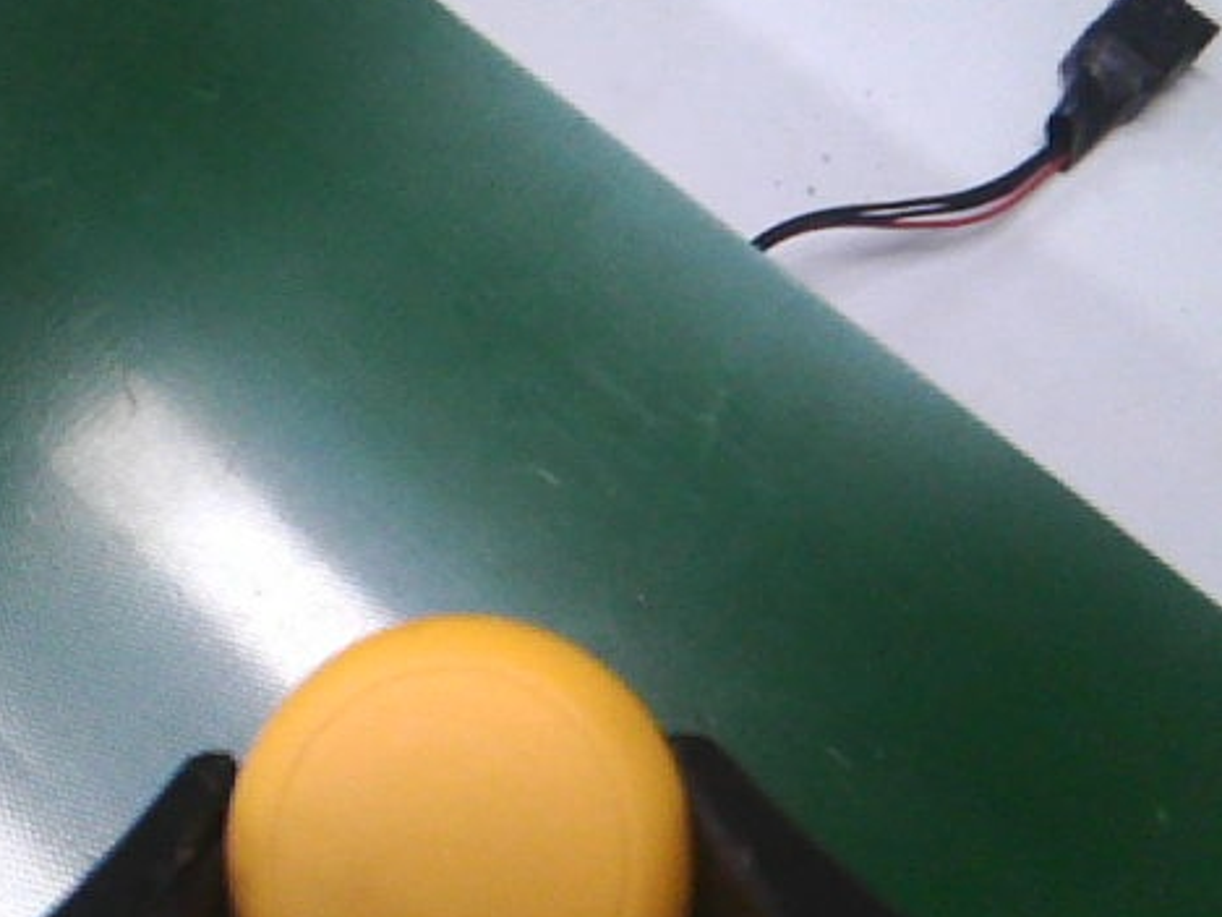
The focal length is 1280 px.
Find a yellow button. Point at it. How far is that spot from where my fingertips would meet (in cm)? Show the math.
Where the fingertips would meet: pixel (474, 848), depth ≈ 11.7 cm
Yellow button: pixel (463, 876), depth ≈ 9.6 cm
Ahead = object depth - fingertip depth = 9.6 - 11.7 = -2.1 cm
Right of the fingertips ≈ -0.1 cm
Down from the fingertips ≈ -0.3 cm
Total distance = √(ahead² + right² + down²) = √((-2.1)² + (-0.1)² + (-0.3)²) = 2.1 cm
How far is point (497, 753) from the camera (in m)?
0.10
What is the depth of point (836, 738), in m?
0.18
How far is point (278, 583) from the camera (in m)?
0.19
